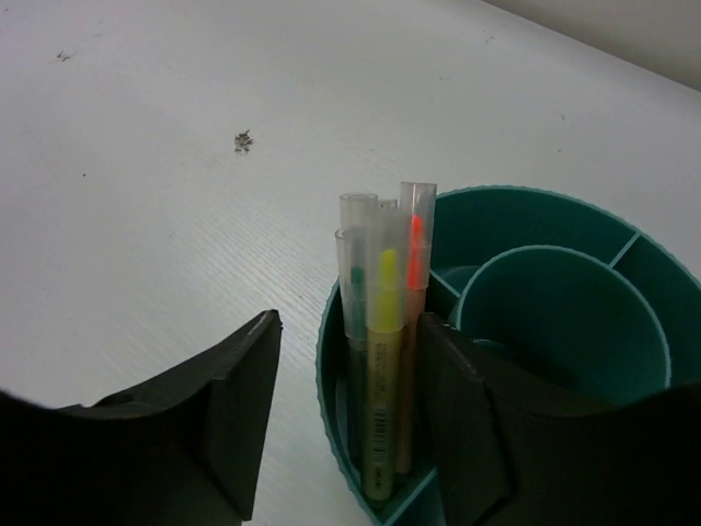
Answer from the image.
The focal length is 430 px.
Input: Find the distance between the green-tipped marker @ x=354, y=290 and point x=244, y=415. In meters, please. No need to be exact. Number only.
Output: 0.05
Input: Q: distance between point x=82, y=230 and point x=646, y=270? In meters, please. No need to be exact. Number only.
Output: 0.32
Input: depth from camera for point x=387, y=225
In meters, please. No need to be exact. Number only.
Output: 0.13
Input: What's the depth of the teal cup @ x=570, y=318 in this frame? In meters, please. No need to be exact. Number only.
Output: 0.15
